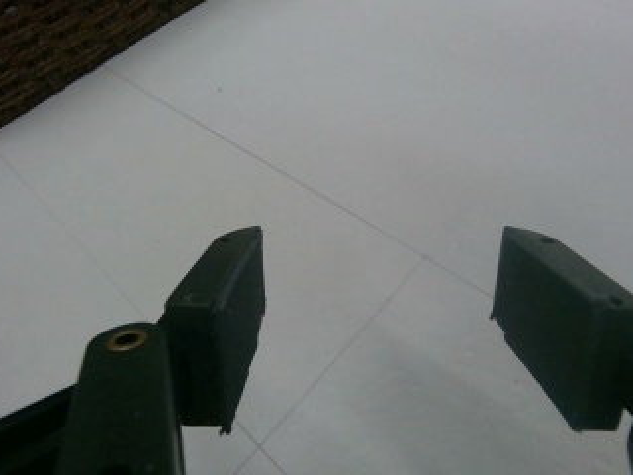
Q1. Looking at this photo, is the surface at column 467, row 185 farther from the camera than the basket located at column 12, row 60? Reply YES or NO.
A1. NO

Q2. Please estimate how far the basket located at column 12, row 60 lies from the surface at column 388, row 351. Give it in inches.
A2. Estimated: 11.9 inches.

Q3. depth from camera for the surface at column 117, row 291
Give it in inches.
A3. It's 7.8 inches away.

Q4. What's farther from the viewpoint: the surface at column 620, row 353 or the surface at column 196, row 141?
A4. the surface at column 196, row 141

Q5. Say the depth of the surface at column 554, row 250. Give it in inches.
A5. It's 3.3 inches away.

